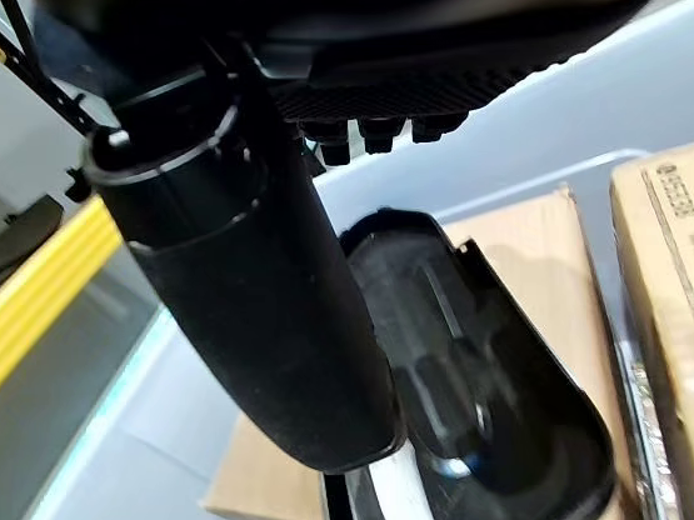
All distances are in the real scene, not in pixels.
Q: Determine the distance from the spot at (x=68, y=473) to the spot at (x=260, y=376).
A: 32.9 cm
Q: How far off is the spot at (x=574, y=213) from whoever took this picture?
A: 26.3 cm
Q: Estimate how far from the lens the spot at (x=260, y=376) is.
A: 6.9 cm
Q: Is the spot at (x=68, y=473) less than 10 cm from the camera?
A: No
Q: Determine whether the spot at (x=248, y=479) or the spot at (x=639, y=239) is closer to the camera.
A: The spot at (x=639, y=239)
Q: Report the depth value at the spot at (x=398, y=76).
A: 5.5 cm
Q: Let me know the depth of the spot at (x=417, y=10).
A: 4.5 cm
